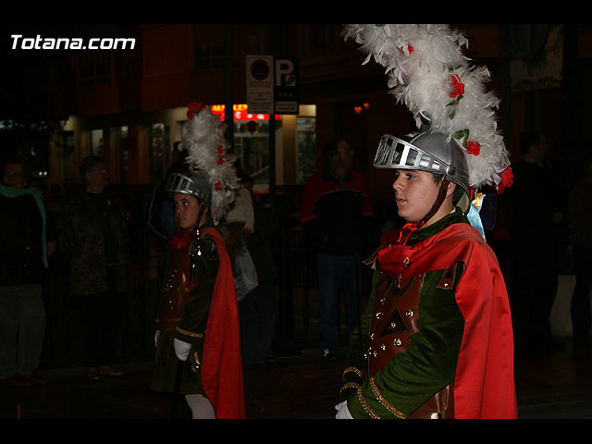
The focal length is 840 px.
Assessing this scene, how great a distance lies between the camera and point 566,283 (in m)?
9.98

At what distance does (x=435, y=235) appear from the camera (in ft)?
11.3

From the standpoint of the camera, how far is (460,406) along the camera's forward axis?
10.8ft

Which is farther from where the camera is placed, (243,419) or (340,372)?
(340,372)

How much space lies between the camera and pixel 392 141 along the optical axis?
3.54 metres

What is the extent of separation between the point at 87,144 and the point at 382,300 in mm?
45284

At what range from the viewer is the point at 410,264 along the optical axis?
3.41 meters

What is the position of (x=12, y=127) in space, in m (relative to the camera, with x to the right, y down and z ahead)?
(-9.39, -3.14, 27.81)

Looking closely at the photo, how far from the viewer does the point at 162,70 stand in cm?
3741

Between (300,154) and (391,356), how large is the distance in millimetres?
32507

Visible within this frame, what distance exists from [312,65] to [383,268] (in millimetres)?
27023

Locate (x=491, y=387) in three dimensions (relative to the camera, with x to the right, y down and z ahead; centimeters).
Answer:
(78, 66, 337)

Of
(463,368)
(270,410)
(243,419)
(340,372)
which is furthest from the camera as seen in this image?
(340,372)

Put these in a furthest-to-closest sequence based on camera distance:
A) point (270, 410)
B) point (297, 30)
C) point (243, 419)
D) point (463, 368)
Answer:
point (297, 30)
point (270, 410)
point (243, 419)
point (463, 368)

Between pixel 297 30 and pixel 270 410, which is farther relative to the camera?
pixel 297 30

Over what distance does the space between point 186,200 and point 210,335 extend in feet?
3.04

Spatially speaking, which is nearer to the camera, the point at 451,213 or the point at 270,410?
the point at 451,213

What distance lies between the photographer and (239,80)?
1369 inches

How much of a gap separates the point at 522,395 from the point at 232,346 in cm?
314

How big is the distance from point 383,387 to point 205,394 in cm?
220

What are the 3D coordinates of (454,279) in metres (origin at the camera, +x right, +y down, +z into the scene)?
(0.61, 0.22, 3.25)

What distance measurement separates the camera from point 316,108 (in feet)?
105

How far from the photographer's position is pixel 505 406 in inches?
134
